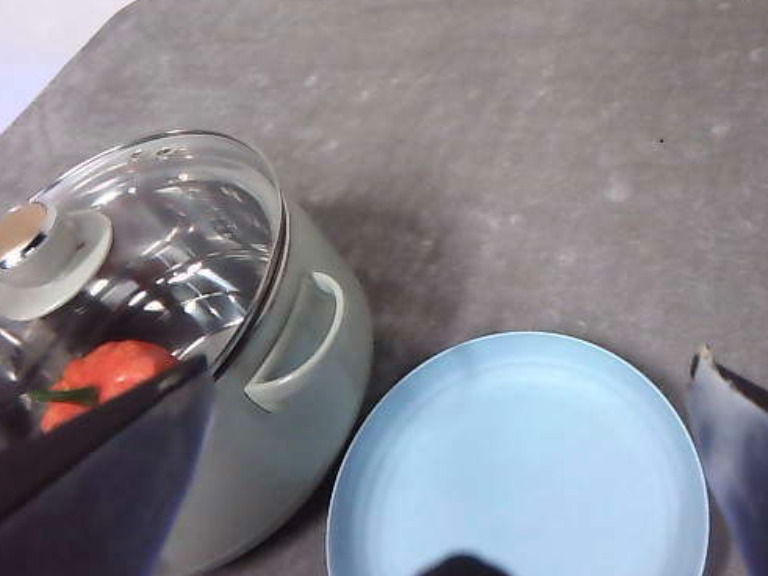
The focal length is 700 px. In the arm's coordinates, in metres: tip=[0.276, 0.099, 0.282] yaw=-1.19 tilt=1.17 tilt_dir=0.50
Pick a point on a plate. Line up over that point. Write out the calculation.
Plate: at (516, 490)
Going straight down, the gripper lands: below the image
Error right in the image ≈ -0.035 m
Error up in the image ≈ 0.101 m
Image right, in the arm's axes = (cos(yaw), sin(yaw)) = (cos(-1.19), sin(-1.19)) = (0.372, -0.928)
Image up, in the arm's axes = (-sin(yaw), cos(yaw)) = (0.928, 0.372)
Move = error right * image right + error up * image up = -0.035 * (0.372, -0.928) + 0.101 * (0.928, 0.372) = (0.081, 0.070) m
New position = tip + move = (0.276, 0.099) + (0.081, 0.070) = (0.357, 0.169) m
Distance to move = sqrt(0.081^2 + 0.070^2) = 0.107 m
Lined up to begin with (within 0.02 m)? 0.107 >= 0.02, so no
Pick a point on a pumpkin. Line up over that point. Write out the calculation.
Pumpkin: at (111, 367)
Going straight down, the gripper lands: below the image
Error right in the image ≈ -0.243 m
Error up in the image ≈ 0.153 m
Image right, in the arm's axes = (cos(yaw), sin(yaw)) = (cos(-1.19), sin(-1.19)) = (0.372, -0.928)
Image up, in the arm's axes = (-sin(yaw), cos(yaw)) = (0.928, 0.372)
Move = error right * image right + error up * image up = -0.243 * (0.372, -0.928) + 0.153 * (0.928, 0.372) = (0.052, 0.282) m
New position = tip + move = (0.276, 0.099) + (0.052, 0.282) = (0.328, 0.381) m
Distance to move = sqrt(0.052^2 + 0.282^2) = 0.287 m
Lined up to begin with (within 0.02 m)? 0.287 >= 0.02, so no
